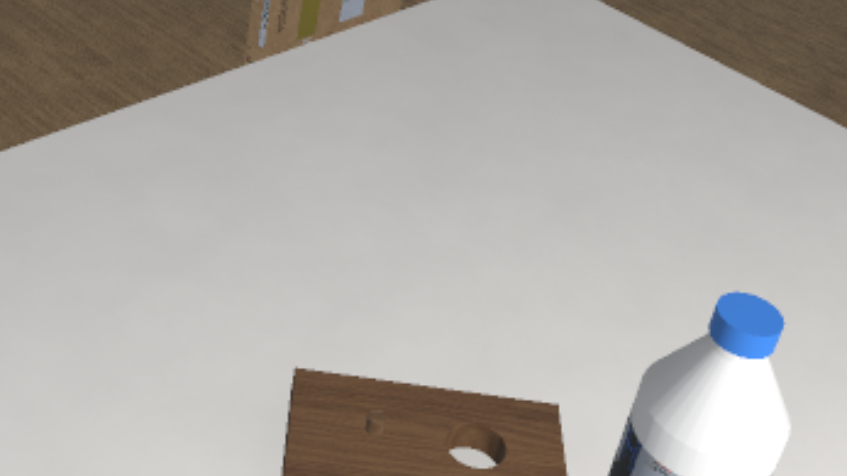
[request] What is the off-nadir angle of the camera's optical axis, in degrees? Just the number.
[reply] 55
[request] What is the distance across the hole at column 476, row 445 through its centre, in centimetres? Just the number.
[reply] 3
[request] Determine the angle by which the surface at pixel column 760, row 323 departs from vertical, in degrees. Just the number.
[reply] 88
